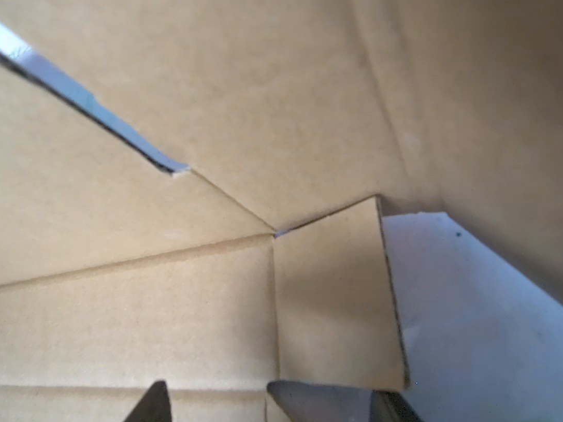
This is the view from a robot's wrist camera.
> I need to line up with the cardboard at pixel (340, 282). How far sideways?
1.0 in to the right.
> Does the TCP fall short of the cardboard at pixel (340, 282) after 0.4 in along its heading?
Yes.
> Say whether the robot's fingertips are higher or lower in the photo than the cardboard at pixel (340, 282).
Lower.
